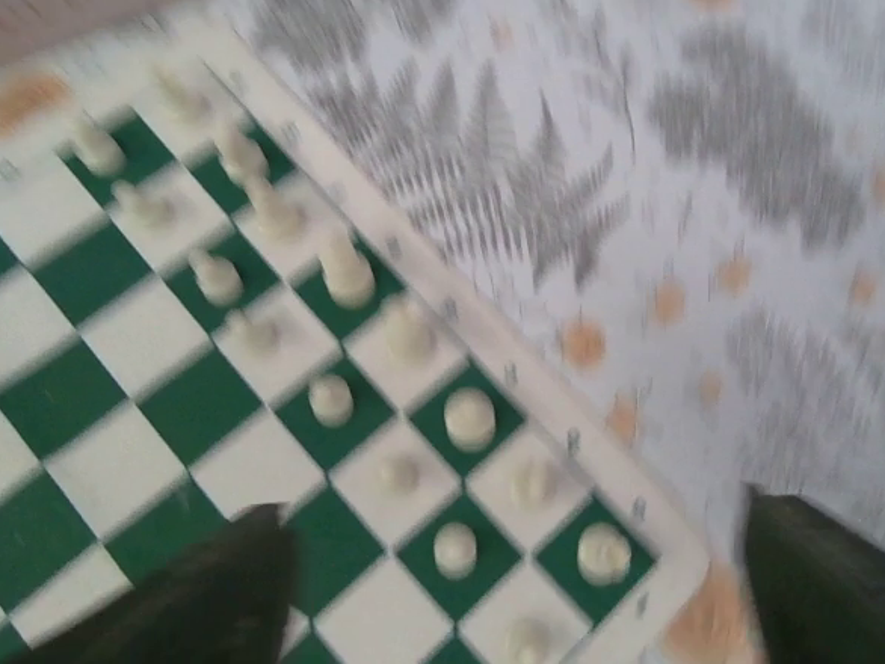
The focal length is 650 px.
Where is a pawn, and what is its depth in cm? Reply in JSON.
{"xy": [221, 285], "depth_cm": 26.3}
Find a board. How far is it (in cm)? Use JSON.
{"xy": [91, 426], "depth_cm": 24.7}
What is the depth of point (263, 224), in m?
0.28
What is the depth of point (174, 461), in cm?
24.6
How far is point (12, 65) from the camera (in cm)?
28.9
